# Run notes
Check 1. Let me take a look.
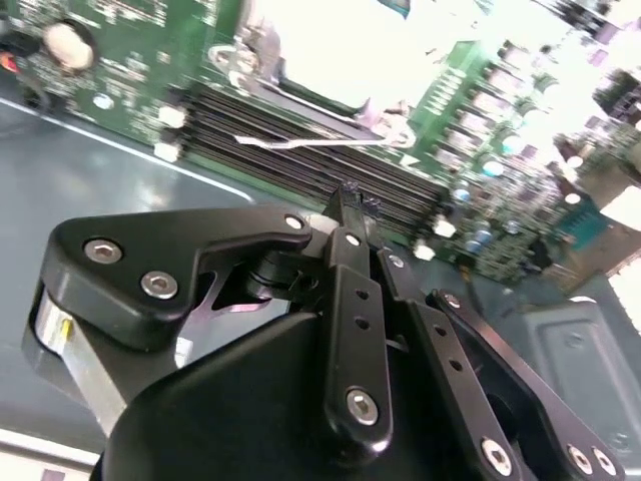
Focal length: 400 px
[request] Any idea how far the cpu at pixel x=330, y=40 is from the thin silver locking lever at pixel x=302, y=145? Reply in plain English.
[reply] Looks like 5.5 cm.
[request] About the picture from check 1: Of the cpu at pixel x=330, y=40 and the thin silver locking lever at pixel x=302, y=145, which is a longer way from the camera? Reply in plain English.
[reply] The more distant is the thin silver locking lever.
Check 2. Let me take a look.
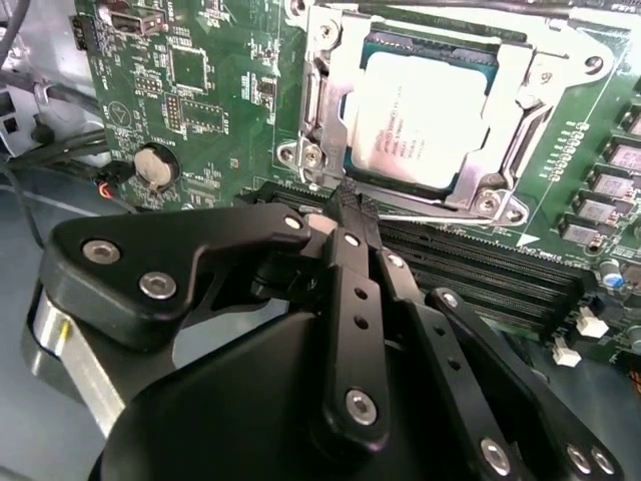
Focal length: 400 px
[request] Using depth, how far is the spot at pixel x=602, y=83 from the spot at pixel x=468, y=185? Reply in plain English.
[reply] Looks like 4.9 cm.
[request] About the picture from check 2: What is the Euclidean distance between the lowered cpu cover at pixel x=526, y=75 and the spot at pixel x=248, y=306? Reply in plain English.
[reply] About 10.8 cm.
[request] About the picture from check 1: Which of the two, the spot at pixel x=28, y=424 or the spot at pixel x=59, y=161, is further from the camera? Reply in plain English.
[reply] I think the spot at pixel x=59, y=161.
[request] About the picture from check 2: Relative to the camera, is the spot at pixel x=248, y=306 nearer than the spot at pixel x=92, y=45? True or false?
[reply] True
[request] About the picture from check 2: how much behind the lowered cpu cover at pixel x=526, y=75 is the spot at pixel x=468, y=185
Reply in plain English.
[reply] About 2.4 cm further away.
